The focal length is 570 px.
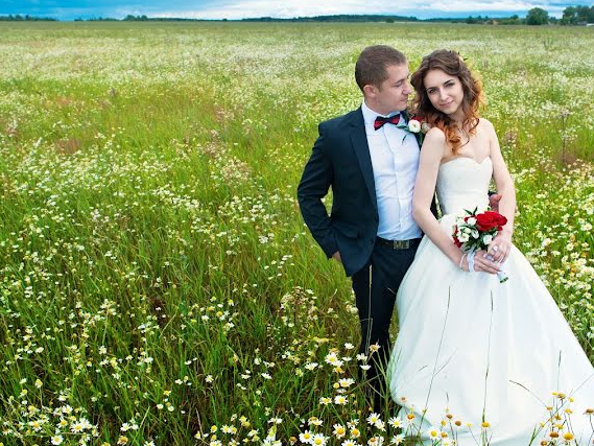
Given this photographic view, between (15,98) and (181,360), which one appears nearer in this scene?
(181,360)

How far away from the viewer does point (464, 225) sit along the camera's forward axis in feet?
9.70

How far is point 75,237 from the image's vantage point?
5687mm

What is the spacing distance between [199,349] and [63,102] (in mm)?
10746

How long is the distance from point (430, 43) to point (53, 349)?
2861 cm

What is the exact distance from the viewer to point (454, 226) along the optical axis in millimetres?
3138

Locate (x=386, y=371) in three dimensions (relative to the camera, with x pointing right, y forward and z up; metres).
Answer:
(0.53, 3.43, -0.88)

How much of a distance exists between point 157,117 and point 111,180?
428 cm

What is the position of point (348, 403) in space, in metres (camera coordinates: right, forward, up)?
(0.29, 3.23, -1.01)

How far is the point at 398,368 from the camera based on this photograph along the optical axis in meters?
3.35

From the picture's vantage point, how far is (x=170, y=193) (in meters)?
6.51

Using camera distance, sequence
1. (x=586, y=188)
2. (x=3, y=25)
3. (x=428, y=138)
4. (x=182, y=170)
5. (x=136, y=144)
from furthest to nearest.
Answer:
(x=3, y=25), (x=136, y=144), (x=182, y=170), (x=586, y=188), (x=428, y=138)

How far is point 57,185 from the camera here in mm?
6983

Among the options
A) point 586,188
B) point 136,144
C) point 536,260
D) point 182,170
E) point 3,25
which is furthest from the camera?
point 3,25

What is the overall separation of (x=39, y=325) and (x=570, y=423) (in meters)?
3.70

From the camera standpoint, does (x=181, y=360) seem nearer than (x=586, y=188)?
Yes

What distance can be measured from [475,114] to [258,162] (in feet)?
16.3

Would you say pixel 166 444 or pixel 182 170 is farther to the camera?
pixel 182 170

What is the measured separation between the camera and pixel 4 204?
21.8 ft

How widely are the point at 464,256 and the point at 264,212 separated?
130 inches

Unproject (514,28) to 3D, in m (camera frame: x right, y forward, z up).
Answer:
(20.01, 51.61, 17.90)

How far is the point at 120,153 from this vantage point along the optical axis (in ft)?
29.3

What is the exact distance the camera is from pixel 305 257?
513 cm
